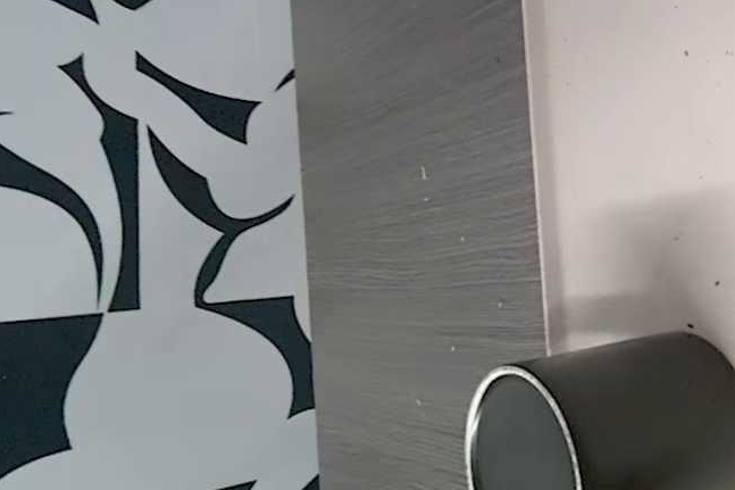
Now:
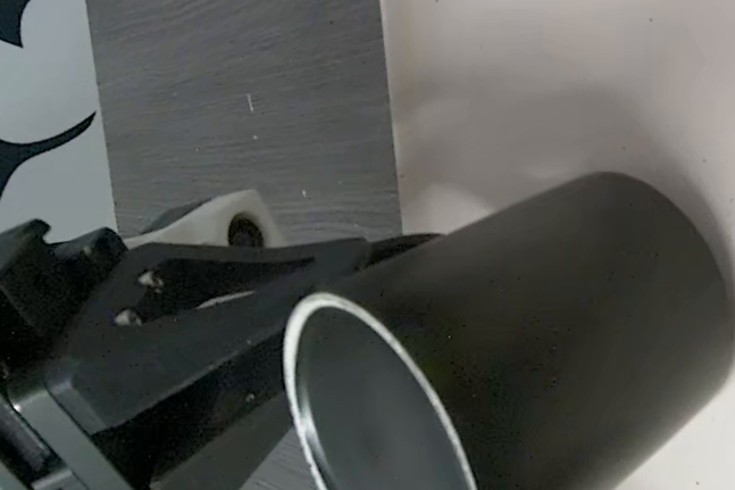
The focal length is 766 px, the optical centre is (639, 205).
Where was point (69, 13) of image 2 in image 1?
[284, 115]
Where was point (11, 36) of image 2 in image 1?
[240, 136]
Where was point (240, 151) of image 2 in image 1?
[413, 211]
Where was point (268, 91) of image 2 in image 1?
[439, 162]
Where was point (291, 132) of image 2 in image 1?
[455, 192]
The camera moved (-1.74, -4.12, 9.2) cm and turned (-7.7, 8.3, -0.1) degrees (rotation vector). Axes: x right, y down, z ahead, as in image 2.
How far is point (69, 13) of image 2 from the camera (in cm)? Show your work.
Match in image 1: (284, 115)
Lens distortion: small, but non-square pixels can throw off triangulation
Depth by eye ≈ 61.9 cm
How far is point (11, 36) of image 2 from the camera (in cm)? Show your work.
Match in image 1: (240, 136)
Lens distortion: small, but non-square pixels can throw off triangulation
Depth by eye ≈ 59.1 cm
